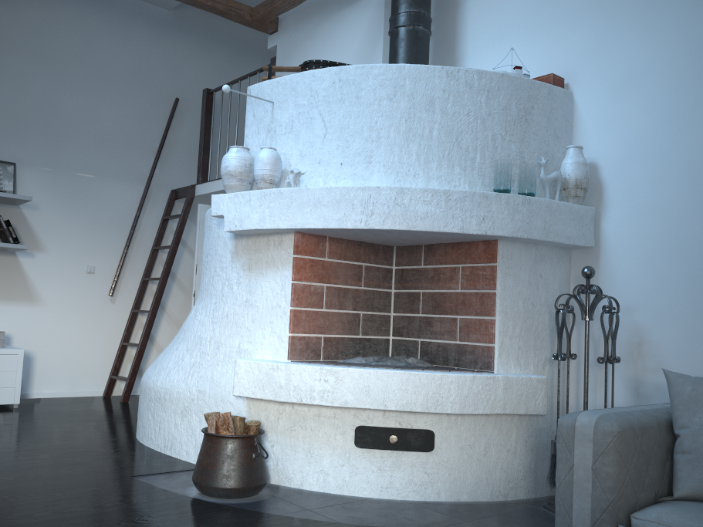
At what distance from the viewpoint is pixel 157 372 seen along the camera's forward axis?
4554mm

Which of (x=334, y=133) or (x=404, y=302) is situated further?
(x=404, y=302)

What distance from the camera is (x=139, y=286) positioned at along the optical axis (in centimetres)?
718

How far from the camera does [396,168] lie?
3691mm

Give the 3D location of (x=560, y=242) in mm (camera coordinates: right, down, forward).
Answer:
(1125, -112, 3713)

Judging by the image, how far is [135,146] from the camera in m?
7.27

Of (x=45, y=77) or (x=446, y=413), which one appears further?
(x=45, y=77)

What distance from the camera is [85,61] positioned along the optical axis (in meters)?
6.94

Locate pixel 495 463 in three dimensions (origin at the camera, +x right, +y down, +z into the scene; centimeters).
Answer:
(76, 105, 361)

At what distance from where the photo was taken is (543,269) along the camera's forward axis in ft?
12.6

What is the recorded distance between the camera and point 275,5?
227 inches

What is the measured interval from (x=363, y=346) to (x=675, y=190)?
1887 millimetres

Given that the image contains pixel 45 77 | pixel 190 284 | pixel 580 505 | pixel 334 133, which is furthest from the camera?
pixel 190 284

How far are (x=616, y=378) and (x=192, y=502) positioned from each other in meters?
2.29

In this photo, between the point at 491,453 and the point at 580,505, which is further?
the point at 491,453

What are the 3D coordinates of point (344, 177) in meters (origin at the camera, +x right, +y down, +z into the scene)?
(-0.04, -0.47, 3.75)

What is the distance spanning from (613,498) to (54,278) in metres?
5.80

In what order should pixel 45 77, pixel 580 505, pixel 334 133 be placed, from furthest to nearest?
pixel 45 77, pixel 334 133, pixel 580 505

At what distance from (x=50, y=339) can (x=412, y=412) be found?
4.48 meters

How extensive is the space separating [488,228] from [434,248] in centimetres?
54

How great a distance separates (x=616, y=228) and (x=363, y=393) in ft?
5.46

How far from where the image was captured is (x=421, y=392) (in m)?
3.45

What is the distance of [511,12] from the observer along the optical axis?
4472 mm
